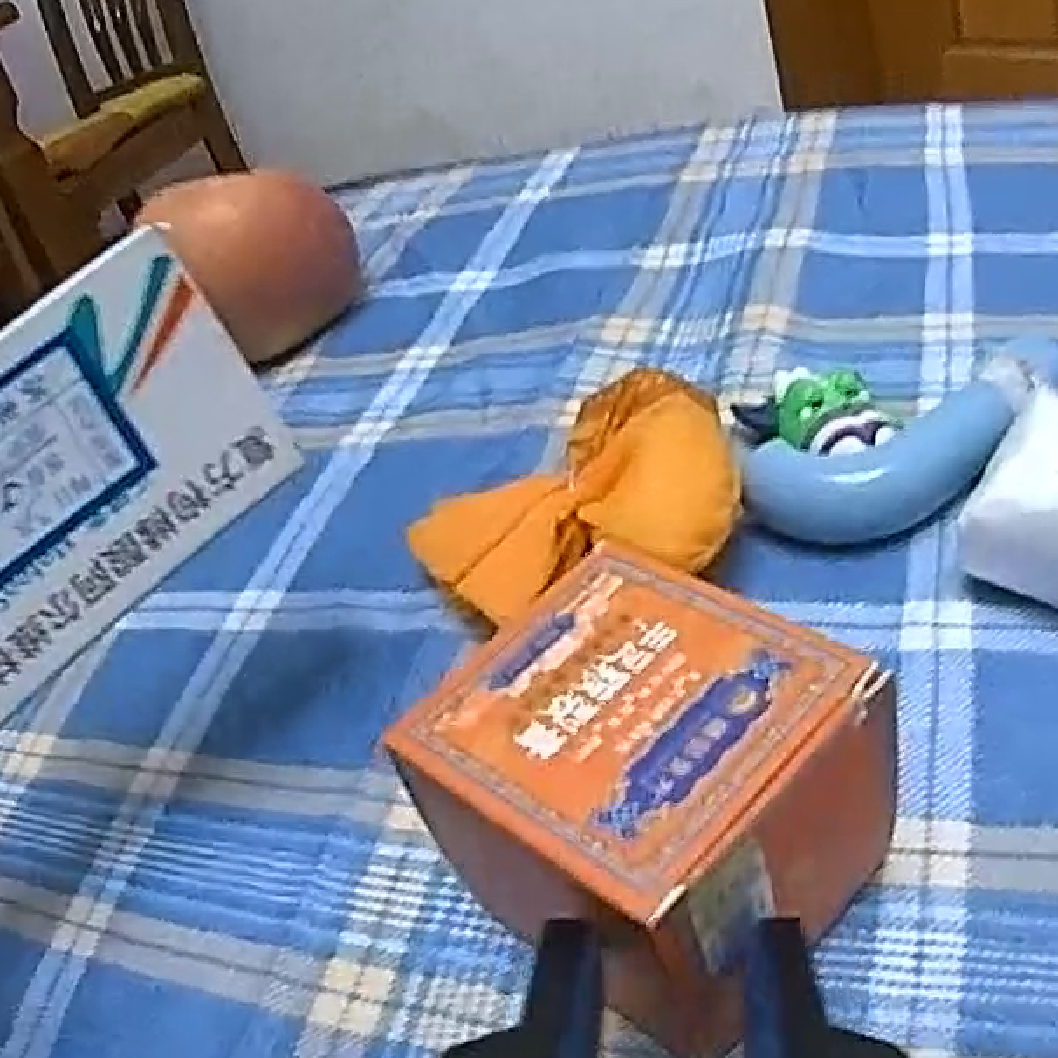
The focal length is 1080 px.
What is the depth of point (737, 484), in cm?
19.9
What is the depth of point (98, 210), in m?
1.385
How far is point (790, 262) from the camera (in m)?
0.288
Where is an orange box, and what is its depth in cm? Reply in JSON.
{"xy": [664, 763], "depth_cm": 12.4}
